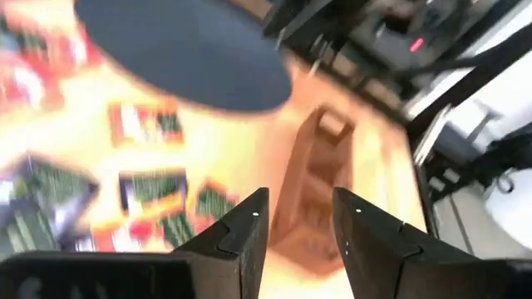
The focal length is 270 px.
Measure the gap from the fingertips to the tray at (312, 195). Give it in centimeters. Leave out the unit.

24.0

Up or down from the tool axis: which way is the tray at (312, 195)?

down

